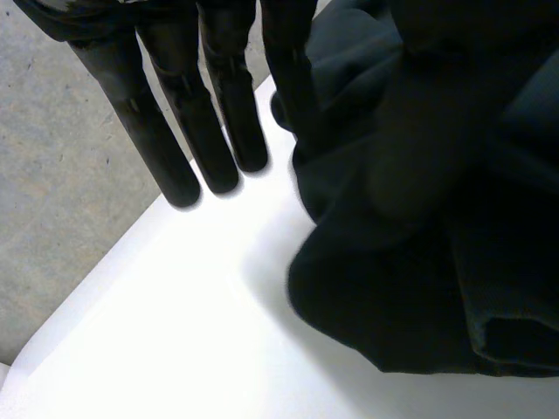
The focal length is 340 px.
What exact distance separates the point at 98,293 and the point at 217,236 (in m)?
0.26

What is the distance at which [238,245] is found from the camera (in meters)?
0.29

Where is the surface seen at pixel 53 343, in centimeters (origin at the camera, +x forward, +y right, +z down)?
(46.1, -30.8, 17.8)

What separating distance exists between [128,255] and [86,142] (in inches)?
8.02

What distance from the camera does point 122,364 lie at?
288 mm

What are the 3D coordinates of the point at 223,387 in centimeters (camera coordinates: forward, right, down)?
(19.2, -3.2, 9.9)

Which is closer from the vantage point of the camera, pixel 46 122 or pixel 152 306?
pixel 152 306

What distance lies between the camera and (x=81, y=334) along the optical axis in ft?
1.34

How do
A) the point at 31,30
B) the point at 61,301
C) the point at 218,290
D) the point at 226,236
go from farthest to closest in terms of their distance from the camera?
1. the point at 61,301
2. the point at 31,30
3. the point at 226,236
4. the point at 218,290

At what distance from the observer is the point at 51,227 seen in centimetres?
55.0

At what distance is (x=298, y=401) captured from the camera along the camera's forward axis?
0.16 meters

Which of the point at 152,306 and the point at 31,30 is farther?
the point at 31,30

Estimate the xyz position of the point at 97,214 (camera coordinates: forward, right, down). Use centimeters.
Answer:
(57.5, -30.8, 0.3)

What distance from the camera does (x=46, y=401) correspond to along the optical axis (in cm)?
35.0

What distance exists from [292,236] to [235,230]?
0.268ft

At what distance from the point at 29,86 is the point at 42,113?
0.04m

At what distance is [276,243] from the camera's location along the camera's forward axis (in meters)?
0.25

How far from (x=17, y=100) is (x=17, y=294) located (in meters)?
0.30

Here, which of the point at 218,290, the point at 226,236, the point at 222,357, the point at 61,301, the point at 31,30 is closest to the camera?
the point at 222,357

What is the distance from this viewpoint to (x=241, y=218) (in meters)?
0.32

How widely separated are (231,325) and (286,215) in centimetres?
9.2

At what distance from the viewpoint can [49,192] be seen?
0.54 m

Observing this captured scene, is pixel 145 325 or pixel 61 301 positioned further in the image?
pixel 61 301
